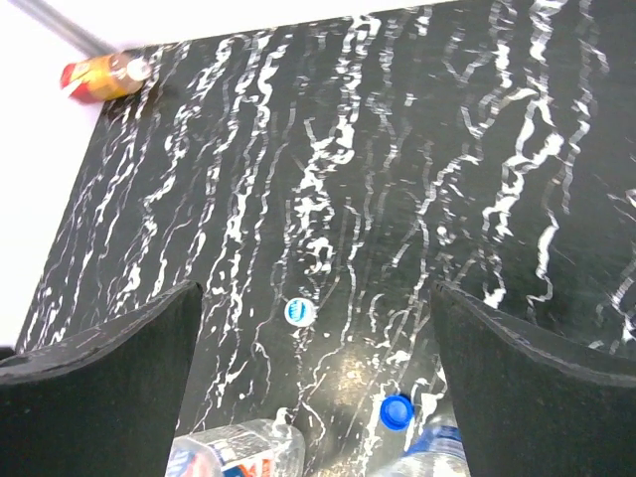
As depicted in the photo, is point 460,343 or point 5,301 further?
point 5,301

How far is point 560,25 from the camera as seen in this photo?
395 mm

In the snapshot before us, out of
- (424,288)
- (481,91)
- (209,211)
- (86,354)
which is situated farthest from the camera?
(209,211)

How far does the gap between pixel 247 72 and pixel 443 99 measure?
0.303 m

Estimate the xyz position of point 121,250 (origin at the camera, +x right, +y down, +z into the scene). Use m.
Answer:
(-0.310, 0.013, 0.600)

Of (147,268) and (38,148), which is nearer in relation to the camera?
(147,268)

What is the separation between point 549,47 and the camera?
39.5cm

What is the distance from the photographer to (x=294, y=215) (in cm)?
47.7

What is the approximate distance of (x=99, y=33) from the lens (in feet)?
2.321

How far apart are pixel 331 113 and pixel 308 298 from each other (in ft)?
0.767

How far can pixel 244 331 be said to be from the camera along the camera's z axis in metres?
0.466

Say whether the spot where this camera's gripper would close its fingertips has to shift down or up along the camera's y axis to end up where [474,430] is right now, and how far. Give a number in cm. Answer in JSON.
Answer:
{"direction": "down", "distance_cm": 3.3}

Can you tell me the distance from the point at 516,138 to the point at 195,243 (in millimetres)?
412

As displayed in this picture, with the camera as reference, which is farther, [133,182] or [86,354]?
[133,182]

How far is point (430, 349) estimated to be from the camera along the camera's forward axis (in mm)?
371

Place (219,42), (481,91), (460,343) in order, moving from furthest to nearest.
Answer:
(219,42) > (481,91) > (460,343)

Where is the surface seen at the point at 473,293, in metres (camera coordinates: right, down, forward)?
(0.143, 0.048, 0.367)

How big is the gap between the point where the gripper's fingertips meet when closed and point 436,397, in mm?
265

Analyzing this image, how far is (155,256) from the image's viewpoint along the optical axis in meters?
0.563

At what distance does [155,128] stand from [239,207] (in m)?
0.252

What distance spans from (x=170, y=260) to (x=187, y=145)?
18.1 cm

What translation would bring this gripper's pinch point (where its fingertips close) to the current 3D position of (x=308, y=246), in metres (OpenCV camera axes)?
(-0.014, -0.014, 0.308)

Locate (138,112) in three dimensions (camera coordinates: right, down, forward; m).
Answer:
(-0.319, -0.227, 0.673)

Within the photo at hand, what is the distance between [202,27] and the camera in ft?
2.050

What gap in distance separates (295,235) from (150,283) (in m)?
0.240

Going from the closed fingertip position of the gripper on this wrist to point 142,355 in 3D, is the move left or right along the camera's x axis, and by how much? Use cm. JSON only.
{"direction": "left", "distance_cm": 4.4}

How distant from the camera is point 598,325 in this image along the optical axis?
0.318 meters
